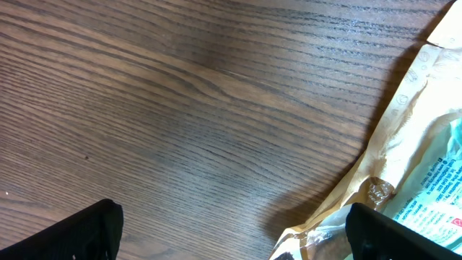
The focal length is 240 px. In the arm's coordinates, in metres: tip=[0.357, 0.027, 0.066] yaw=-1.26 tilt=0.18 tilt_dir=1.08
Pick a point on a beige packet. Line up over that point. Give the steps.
Beige packet: at (426, 104)
Going straight down, the gripper lands at: (244, 145)
Offset right in the picture ≈ 0.101 m
Offset up in the picture ≈ 0.036 m
Picture right, in the arm's axes = (cos(yaw), sin(yaw)) = (cos(-1.26), sin(-1.26)) = (0.306, -0.952)
Picture up, in the arm's axes = (-sin(yaw), cos(yaw)) = (0.952, 0.306)
Move = offset right × picture right + offset up × picture up = 0.101 × (0.306, -0.952) + 0.036 × (0.952, 0.306) = (0.065, -0.085) m
Target = tip + move = (0.357, 0.027) + (0.065, -0.085) = (0.422, -0.058) m
Distance to move = √(0.065² + (-0.085)²) = 0.107 m
Already lined up (within 0.02 m)? 0.107 ≥ 0.02, so no
